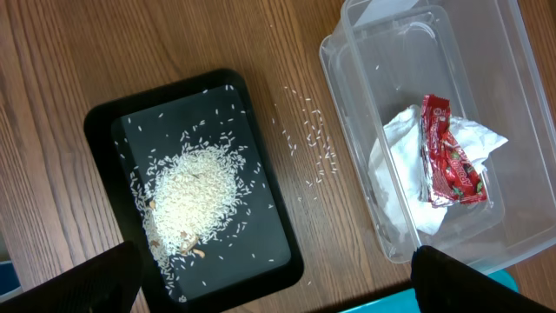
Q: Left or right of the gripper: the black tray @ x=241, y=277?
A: left
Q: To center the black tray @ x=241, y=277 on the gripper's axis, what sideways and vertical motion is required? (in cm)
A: 4.9 to the left and 23.1 down
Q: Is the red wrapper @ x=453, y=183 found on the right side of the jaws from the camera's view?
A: yes
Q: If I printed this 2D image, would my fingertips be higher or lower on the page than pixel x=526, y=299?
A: higher
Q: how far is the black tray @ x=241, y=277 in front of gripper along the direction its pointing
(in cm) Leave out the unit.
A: 19.1
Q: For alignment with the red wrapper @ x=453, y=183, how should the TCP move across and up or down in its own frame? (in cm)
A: 20.6 to the right and 10.2 down
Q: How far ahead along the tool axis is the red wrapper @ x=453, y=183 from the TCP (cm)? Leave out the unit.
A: 21.5
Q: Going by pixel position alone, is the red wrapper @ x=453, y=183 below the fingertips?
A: no
